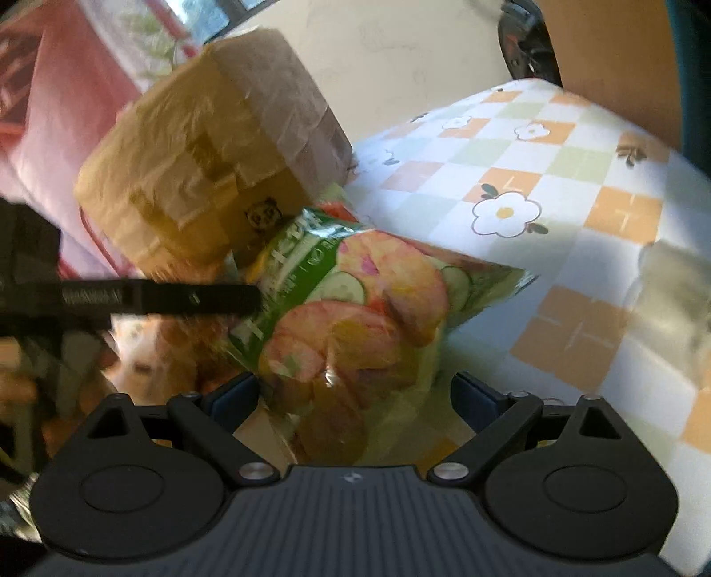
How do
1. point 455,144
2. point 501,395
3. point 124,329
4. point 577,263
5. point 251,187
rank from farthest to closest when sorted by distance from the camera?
point 124,329
point 455,144
point 251,187
point 577,263
point 501,395

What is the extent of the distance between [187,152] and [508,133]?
32.6 cm

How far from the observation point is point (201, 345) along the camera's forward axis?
27.2cm

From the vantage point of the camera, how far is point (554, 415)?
7.7 centimetres

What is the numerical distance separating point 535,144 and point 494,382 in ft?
0.803

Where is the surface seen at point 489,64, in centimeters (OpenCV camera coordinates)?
(66.6, -113.0, 123.3)

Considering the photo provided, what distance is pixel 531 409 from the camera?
77 millimetres

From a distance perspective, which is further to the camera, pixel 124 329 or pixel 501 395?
pixel 124 329

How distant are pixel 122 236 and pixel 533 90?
584mm

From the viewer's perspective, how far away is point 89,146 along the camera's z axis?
80.4cm

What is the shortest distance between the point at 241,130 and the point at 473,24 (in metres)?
1.556

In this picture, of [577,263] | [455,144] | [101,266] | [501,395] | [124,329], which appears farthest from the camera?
[101,266]

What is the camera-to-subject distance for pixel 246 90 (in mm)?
230

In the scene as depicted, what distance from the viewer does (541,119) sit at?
0.290m

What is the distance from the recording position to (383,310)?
0.131 metres

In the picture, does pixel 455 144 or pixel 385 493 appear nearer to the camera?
pixel 385 493

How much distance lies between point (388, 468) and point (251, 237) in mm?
315

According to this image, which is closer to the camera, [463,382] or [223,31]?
[463,382]

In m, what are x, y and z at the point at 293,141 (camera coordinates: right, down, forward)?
(-0.057, -0.146, 0.287)

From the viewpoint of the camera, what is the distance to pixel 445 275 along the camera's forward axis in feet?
0.431

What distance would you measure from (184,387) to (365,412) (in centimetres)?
20.4

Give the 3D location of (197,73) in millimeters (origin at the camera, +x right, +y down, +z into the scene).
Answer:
(-127, -181, 203)

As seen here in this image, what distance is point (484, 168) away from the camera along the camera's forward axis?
280 millimetres
